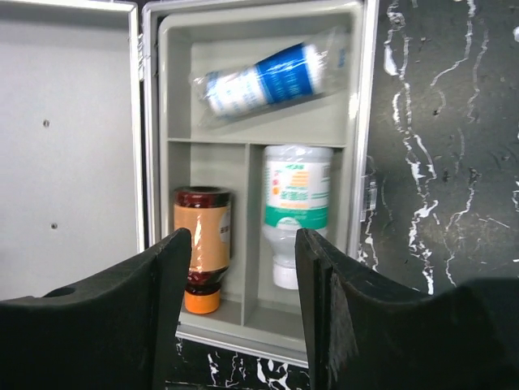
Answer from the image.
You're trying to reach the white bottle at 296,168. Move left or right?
Right.
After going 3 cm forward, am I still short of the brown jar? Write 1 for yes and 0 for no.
1
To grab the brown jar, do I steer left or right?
Left.
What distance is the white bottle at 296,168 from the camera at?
20 cm.
